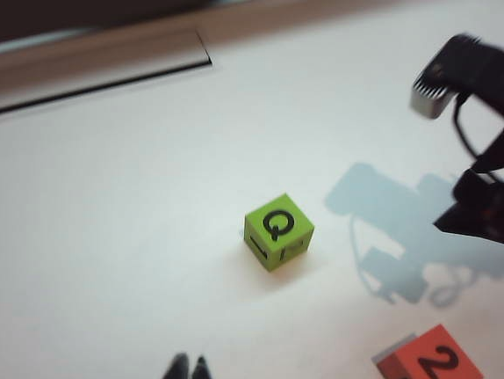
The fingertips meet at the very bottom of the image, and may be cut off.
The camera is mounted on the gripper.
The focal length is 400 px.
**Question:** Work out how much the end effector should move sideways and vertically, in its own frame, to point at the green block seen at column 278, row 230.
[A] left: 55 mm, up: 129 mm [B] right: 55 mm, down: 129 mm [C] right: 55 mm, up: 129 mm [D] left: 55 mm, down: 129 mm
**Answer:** [B]

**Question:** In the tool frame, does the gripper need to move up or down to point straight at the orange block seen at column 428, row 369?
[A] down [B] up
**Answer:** [A]

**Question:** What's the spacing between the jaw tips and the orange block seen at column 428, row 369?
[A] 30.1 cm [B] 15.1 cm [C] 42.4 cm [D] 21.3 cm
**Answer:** [A]

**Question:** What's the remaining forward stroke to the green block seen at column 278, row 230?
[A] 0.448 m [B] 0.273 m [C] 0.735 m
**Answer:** [B]

